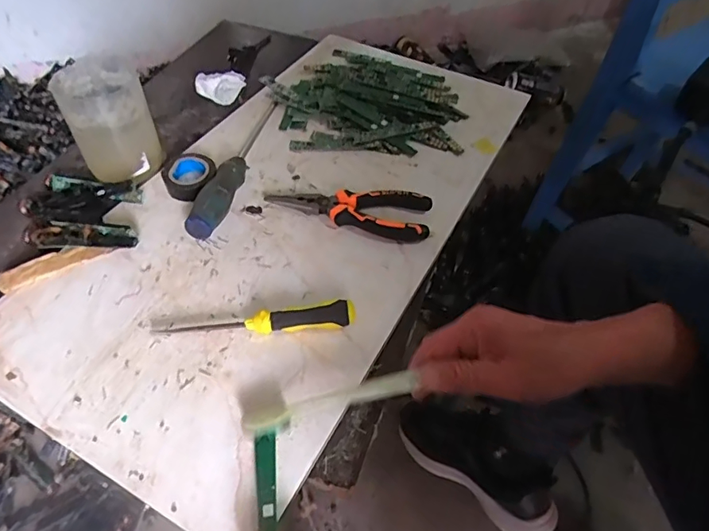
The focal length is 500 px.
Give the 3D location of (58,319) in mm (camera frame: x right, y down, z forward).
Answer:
(-236, 43, 399)

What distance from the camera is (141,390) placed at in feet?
1.20

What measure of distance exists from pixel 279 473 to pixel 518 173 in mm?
971

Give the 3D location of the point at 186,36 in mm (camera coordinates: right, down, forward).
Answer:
(-401, -547, 1192)

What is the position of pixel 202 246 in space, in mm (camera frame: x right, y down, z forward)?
(-139, -17, 455)

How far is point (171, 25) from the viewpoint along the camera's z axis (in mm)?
1172

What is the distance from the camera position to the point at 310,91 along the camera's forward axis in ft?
1.97

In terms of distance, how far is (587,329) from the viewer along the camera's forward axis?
333mm

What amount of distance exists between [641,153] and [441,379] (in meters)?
0.81

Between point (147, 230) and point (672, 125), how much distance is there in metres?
0.64

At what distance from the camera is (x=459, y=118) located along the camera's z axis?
57.4 cm

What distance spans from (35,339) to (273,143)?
0.30 meters

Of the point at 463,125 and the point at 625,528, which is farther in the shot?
the point at 625,528

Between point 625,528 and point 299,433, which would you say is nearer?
point 299,433

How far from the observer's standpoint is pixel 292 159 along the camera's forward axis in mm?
535

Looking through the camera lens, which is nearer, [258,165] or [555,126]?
[258,165]

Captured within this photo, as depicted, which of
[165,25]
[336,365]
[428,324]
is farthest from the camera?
[165,25]

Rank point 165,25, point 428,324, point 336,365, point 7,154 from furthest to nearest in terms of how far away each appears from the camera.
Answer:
point 165,25 > point 7,154 > point 428,324 > point 336,365

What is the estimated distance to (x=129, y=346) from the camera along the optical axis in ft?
1.27

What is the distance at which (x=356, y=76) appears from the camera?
591mm

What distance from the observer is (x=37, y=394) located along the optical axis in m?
0.36

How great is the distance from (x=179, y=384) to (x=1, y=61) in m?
1.18

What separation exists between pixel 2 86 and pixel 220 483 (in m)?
1.22
